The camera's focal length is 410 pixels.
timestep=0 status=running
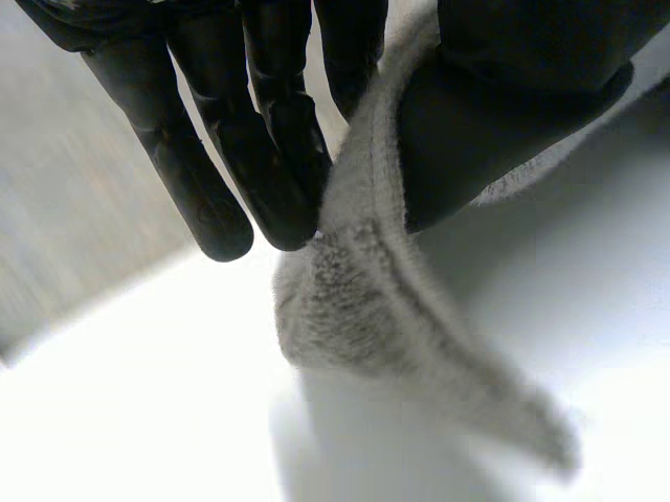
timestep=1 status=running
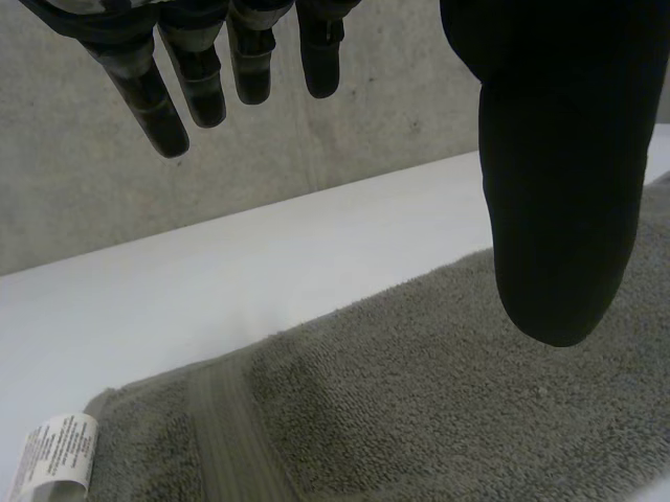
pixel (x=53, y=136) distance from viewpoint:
57.1cm
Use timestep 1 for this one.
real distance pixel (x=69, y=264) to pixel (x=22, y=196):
11.4cm
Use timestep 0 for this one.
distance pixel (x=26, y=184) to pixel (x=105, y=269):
14.9cm
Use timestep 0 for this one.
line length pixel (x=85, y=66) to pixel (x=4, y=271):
30.3cm
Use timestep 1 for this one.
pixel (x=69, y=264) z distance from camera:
59.6cm
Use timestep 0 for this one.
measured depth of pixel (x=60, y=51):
51.2cm
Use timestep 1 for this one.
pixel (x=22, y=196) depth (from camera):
58.0cm
